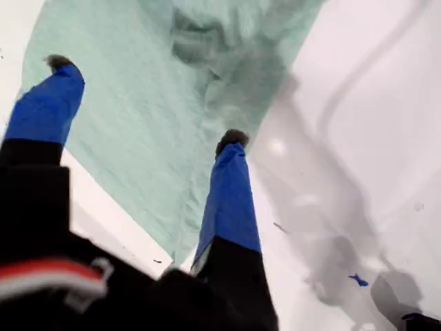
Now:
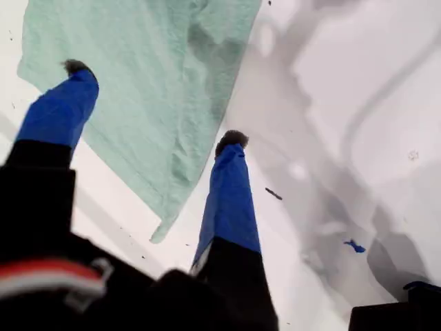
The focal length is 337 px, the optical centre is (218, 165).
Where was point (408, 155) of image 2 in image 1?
[414, 206]
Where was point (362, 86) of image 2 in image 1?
[372, 141]
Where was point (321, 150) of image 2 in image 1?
[330, 193]
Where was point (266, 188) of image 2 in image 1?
[274, 223]
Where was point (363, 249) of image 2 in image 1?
[366, 284]
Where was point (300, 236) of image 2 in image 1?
[306, 267]
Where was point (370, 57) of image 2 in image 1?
[381, 117]
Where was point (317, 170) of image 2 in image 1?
[325, 210]
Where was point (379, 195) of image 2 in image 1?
[384, 238]
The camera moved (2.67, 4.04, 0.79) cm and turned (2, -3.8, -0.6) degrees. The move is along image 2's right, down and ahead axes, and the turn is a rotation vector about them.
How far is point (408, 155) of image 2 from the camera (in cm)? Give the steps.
In image 1: (414, 206)
Lens distortion: small
Corrected for the turn = (414, 206) rotated by (-2, 3.8, 0.6) degrees = (446, 222)
Parallax in y = 222 − 155 = 67 px
Pixels from centre = 222 − 165 = 57 px
Depth = (focal length × move down − pixels from centre × move ahead) ÷ parallax = (337 × 4.04 − 57 × 0.79) ÷ 67 = (1361.48 − 45.03) ÷ 67 = 1316.45 ÷ 67 = 19.6 cm
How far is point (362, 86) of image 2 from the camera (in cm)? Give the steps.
In image 1: (372, 141)
Lens distortion: small
Corrected for the turn = (372, 141) rotated by (-2, 3.8, 0.6) degrees = (400, 154)
Parallax in y = 154 − 86 = 68 px
Pixels from centre = 154 − 165 = -11 px
Depth = (focal length × move down − pixels from centre × move ahead) ÷ parallax = (337 × 4.04 − (-11) × 0.79) ÷ 68 = (1361.48 − (-8.69)) ÷ 68 = 1370.17 ÷ 68 = 20.1 cm
